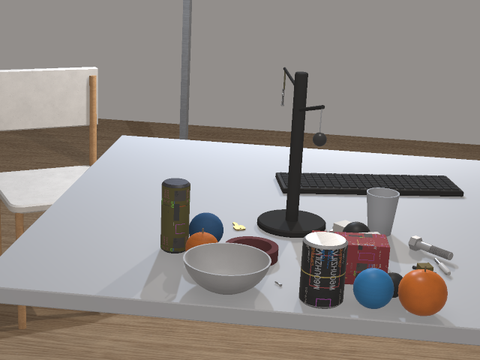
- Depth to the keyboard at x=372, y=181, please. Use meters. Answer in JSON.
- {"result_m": 2.08}
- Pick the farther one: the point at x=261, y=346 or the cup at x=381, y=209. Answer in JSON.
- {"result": "point at x=261, y=346"}
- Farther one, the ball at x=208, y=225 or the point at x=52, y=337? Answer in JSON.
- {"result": "point at x=52, y=337"}
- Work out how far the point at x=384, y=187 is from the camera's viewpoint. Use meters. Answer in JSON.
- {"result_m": 2.03}
